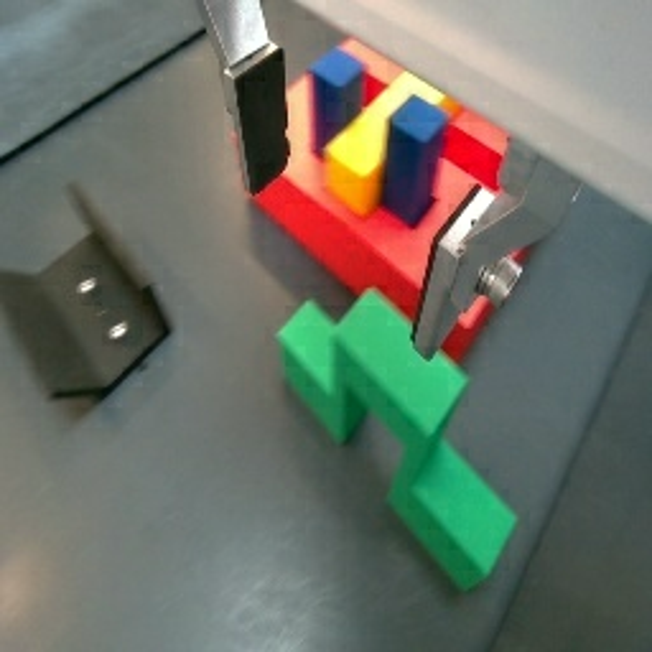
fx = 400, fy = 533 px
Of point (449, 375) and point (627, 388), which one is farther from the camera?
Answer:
point (627, 388)
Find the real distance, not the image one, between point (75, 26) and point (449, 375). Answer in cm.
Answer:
roughly 50.0 cm
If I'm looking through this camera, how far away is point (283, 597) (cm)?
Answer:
roughly 23.9 cm
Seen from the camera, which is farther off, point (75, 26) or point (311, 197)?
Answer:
point (75, 26)
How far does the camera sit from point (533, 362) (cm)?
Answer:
roughly 30.3 cm
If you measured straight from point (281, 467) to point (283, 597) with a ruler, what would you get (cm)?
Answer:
roughly 6.1 cm
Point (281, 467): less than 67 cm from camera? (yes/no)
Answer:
yes
